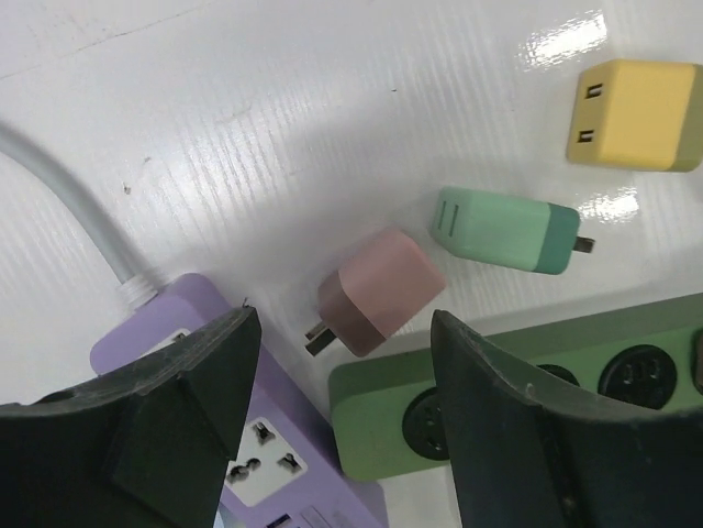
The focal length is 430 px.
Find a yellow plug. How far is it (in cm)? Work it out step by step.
Location: (638, 110)
Opposite edges: (634, 168), (640, 60)
Size in the image = √((640 − 634)² + (168 − 60)²) = 108 px
Physical size ≈ 4.0 cm
Depth = focal length × physical size / size in the image = 430 × 4.0 / 108 = 15.9 cm
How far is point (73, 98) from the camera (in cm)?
17.1
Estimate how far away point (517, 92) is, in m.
0.185
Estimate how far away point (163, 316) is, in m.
0.164
